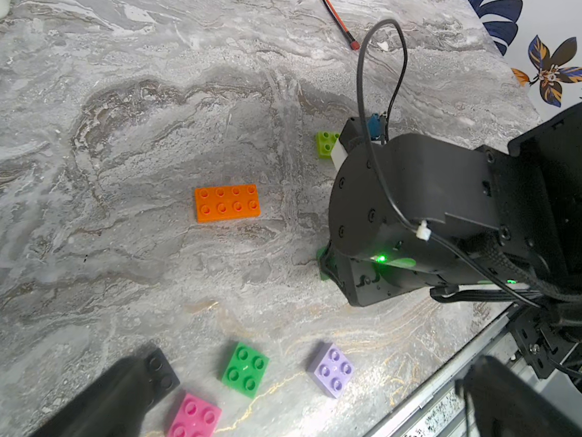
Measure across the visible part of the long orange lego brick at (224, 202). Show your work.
Physical size ≈ 6.2 cm
Edges: (196, 205), (257, 199)
Size in the image = √((257 - 196)² + (205 - 199)²) = 61 px
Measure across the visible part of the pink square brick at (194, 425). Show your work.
Physical size ≈ 3.1 cm
Edges: (176, 416), (212, 434)
Size in the image = √((212 - 176)² + (434 - 416)²) = 40 px
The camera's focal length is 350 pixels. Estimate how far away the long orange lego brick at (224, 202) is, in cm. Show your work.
Distance from the camera = focal length · physical size / size in the image = 350 · 6.2 / 61 = 35.6 cm
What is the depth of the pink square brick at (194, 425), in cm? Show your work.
Distance from the camera = focal length · physical size / size in the image = 350 · 3.1 / 40 = 27.1 cm
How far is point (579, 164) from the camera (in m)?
0.163
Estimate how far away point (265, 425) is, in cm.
30.6
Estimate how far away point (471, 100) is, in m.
0.594
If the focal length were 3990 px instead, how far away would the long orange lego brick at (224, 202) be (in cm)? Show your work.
Distance from the camera = focal length · physical size / size in the image = 3990 · 6.2 / 61 = 405.5 cm
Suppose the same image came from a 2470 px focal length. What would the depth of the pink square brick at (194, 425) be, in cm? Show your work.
Distance from the camera = focal length · physical size / size in the image = 2470 · 3.1 / 40 = 191.4 cm
